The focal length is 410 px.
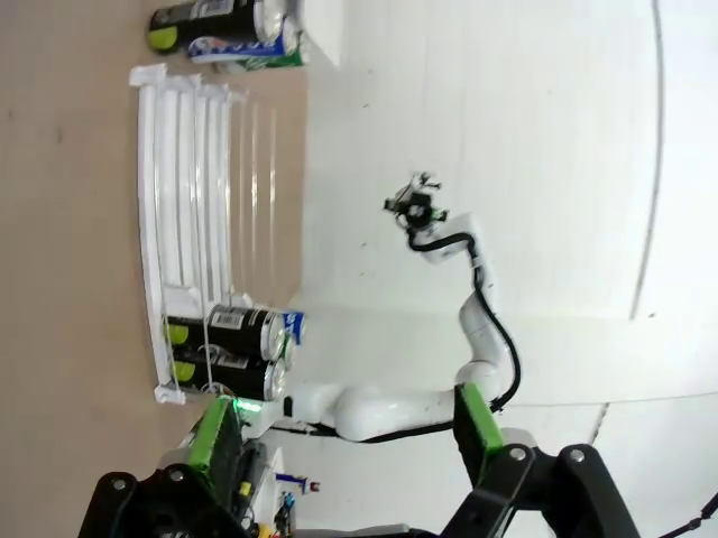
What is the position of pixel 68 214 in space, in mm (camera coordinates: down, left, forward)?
(-50, 245, 281)

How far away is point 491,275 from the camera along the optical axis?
100.1 centimetres

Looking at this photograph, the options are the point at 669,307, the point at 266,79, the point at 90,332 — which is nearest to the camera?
the point at 90,332

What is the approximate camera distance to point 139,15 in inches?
12.23

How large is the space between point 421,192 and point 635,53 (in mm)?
1797

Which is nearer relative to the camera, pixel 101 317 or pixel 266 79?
pixel 101 317

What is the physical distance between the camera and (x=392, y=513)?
8.257 ft

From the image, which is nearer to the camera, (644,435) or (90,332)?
(90,332)

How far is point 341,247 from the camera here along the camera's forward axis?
2056 mm

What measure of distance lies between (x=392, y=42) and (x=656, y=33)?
1.541 meters

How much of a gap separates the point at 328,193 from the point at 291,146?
1.106 meters

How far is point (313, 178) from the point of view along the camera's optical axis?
197.5 cm

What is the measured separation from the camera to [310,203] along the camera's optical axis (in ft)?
6.598

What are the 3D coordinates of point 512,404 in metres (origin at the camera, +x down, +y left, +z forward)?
(0.751, -0.885, 2.138)

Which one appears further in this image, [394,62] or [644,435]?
[644,435]

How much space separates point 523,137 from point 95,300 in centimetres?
194.4

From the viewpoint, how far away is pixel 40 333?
0.256 meters

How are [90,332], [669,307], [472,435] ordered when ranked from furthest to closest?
[669,307], [90,332], [472,435]

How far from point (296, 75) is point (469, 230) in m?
0.551

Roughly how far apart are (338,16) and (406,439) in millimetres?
2261

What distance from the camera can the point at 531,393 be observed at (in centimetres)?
209.2

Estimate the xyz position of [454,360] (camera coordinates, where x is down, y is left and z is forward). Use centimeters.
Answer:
(47.7, -53.1, 214.9)

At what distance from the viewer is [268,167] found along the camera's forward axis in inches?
30.35
